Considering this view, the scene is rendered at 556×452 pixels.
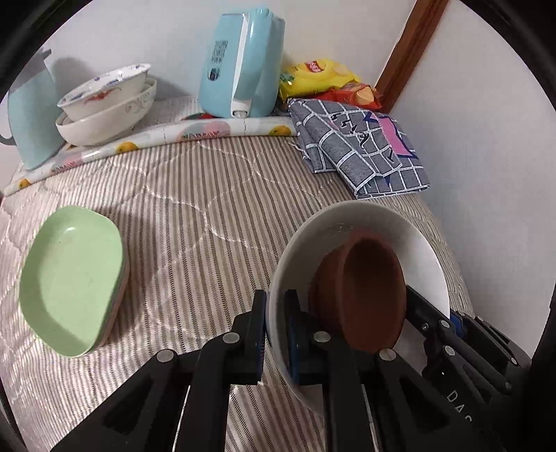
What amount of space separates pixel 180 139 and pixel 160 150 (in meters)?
0.035

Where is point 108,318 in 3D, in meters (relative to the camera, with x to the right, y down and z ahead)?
(-0.135, 0.063, 0.126)

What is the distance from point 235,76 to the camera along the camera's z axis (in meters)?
0.245

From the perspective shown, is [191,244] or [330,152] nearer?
[191,244]

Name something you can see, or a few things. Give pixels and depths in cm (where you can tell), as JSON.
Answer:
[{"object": "striped bed cover", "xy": [195, 194], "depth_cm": 24.1}, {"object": "patterned bowls", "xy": [107, 101]}, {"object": "blue kettle", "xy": [243, 62], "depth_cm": 19.5}]

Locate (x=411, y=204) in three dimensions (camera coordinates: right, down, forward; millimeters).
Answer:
(259, -70, 340)

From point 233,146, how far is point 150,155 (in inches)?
4.96

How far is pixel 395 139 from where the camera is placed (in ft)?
1.109

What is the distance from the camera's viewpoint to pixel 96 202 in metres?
0.202

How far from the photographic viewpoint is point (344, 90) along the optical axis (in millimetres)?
335

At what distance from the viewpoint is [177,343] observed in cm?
16.2

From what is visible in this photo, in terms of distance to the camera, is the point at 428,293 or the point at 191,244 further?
the point at 191,244

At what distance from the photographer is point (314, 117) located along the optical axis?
0.890 ft

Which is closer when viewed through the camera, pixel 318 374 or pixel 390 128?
pixel 318 374

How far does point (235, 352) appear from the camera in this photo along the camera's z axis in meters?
0.072

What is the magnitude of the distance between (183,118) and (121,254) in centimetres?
28.3

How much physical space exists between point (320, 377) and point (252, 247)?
171 mm

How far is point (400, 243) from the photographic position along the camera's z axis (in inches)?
5.05
